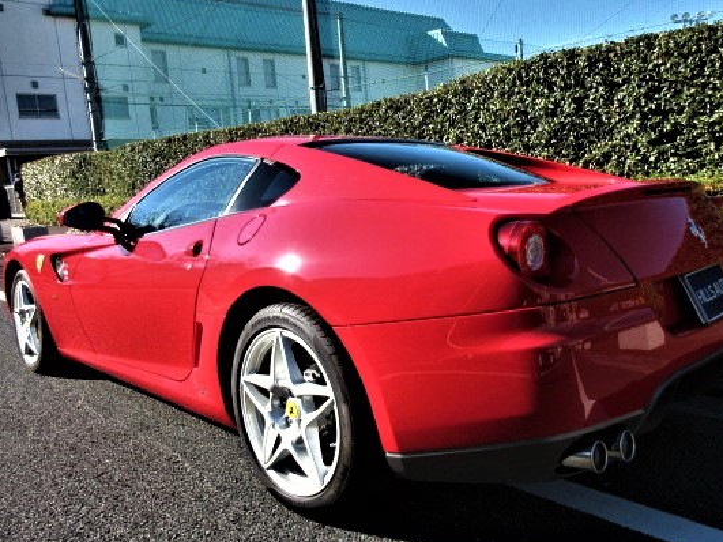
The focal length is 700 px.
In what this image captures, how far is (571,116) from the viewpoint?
26.9ft

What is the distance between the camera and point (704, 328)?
7.81ft

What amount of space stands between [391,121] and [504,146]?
2.25 m

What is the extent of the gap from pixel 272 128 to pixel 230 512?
1153 centimetres

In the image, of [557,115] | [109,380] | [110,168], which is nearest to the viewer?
[109,380]

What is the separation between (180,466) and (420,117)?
26.4 feet

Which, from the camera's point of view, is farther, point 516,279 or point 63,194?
point 63,194

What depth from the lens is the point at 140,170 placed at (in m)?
17.4

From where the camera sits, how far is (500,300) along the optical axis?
203cm

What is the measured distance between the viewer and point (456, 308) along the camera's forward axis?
208cm

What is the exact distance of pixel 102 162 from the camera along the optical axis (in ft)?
61.9

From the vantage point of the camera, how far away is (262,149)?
312 centimetres

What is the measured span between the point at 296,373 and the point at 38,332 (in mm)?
2674

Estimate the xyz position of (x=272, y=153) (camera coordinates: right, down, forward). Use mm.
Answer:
(-377, -504, 3024)

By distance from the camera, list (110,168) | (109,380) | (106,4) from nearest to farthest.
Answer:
(109,380), (110,168), (106,4)

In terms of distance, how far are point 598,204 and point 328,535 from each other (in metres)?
1.45

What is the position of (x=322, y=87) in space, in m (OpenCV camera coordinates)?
(-0.69, -3.25, 12.50)

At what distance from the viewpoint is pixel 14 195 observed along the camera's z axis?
89.4 feet

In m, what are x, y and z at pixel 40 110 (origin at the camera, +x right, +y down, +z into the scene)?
(-16.21, -8.08, 36.19)

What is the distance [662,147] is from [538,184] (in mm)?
5220

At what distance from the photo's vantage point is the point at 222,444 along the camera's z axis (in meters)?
3.30

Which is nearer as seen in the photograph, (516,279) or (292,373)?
(516,279)

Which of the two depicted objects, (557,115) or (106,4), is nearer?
(557,115)
